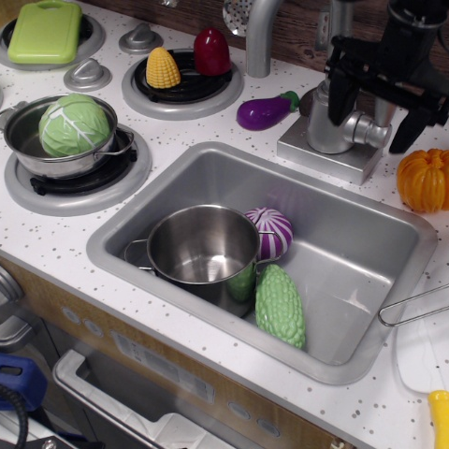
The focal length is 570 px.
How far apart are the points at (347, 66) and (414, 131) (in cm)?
7.1
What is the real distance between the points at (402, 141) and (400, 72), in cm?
5.7
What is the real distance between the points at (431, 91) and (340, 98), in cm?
7.2
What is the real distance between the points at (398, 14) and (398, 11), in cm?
0.3
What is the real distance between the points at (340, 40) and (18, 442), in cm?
33.7
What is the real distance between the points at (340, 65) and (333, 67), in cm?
1.0
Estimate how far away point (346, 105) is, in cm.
46.5
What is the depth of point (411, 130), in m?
0.429
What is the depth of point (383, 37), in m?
0.397
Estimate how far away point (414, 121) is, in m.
0.422
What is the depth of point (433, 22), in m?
0.375
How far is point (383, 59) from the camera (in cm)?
40.7
